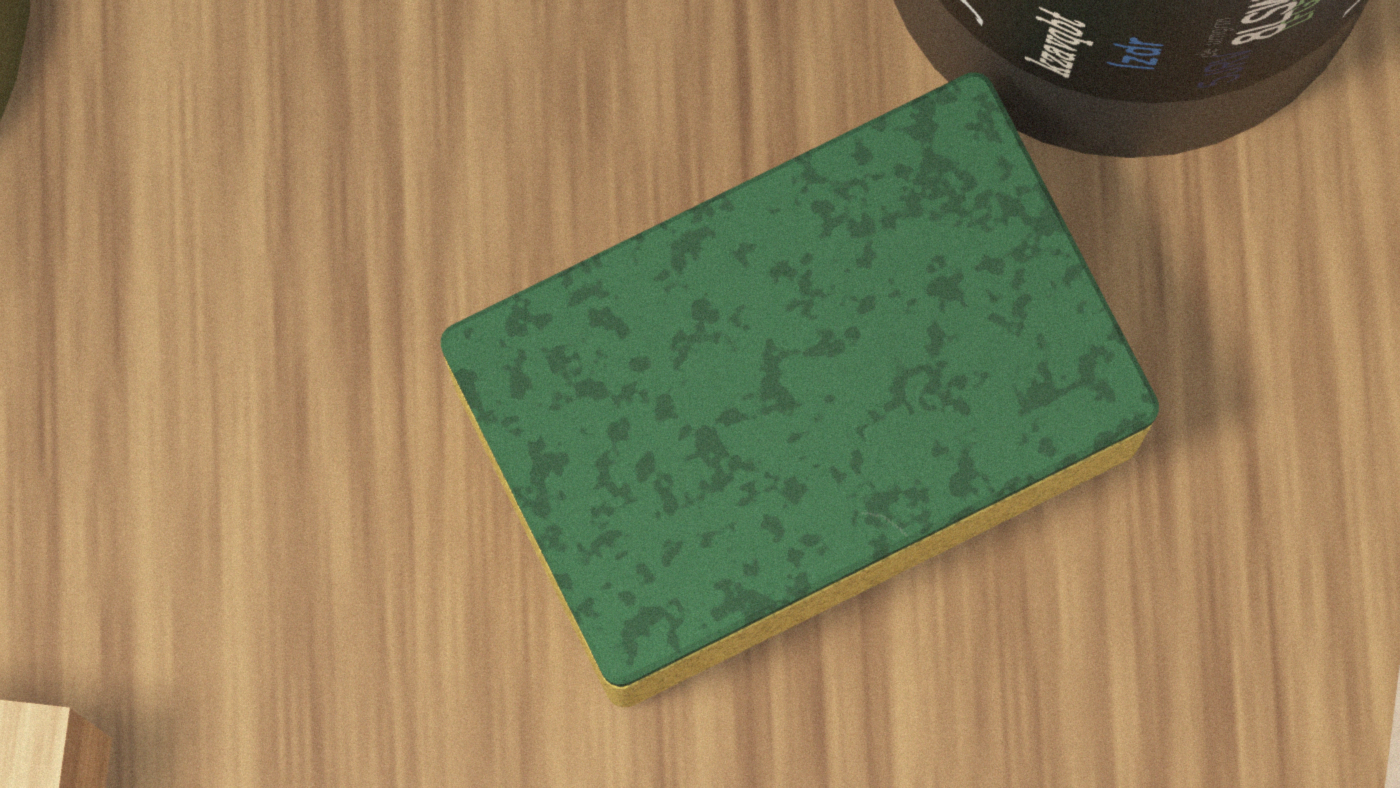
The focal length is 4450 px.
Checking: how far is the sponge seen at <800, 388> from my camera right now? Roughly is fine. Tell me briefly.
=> Approximately 720 mm.
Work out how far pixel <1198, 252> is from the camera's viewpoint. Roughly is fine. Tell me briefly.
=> 763 mm from the camera.
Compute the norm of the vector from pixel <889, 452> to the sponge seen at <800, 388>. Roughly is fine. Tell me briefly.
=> Roughly 18 mm in a straight line.
